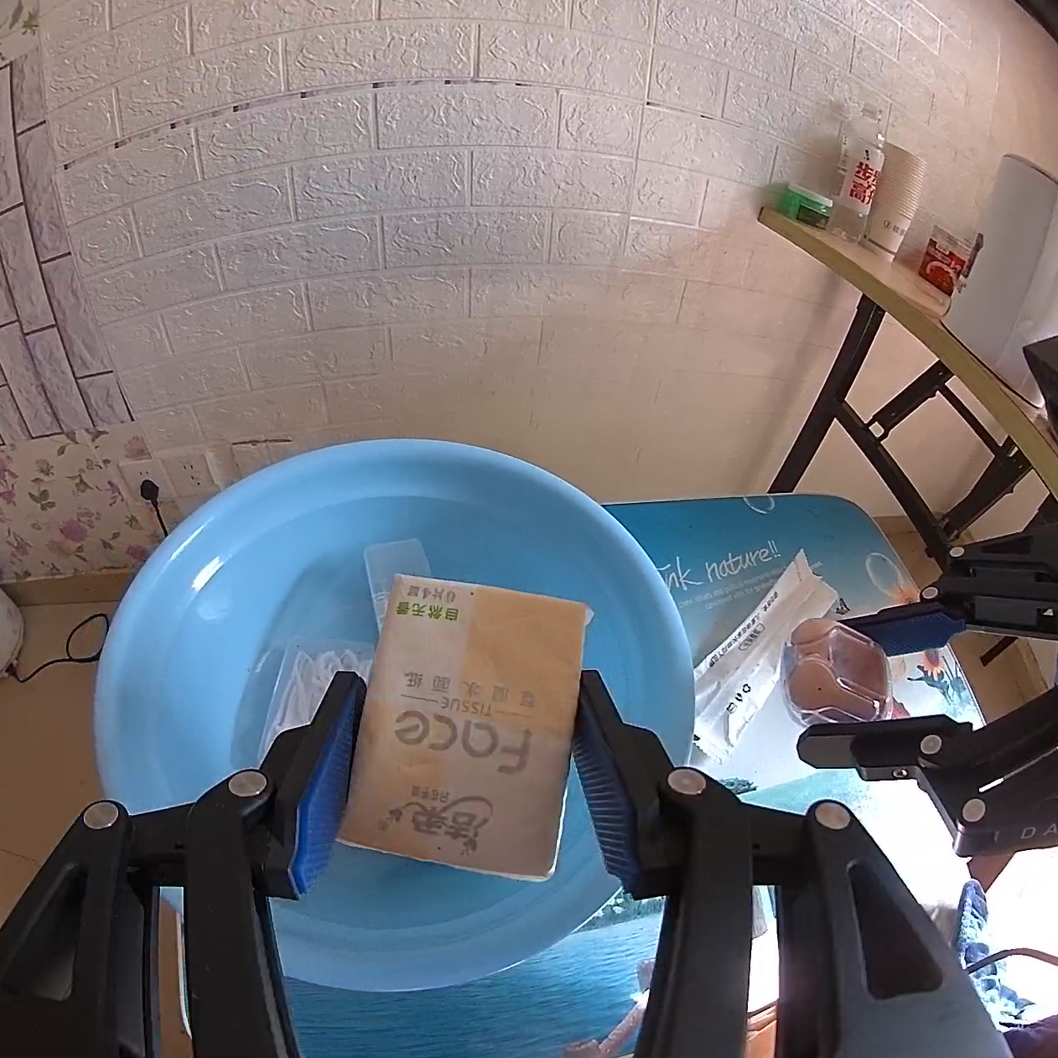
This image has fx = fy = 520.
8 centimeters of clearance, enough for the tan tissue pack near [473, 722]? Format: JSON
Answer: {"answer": true}
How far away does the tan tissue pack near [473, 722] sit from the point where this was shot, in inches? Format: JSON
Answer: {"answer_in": 4.0}
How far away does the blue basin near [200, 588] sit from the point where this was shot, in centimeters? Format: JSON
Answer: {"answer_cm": 23.7}
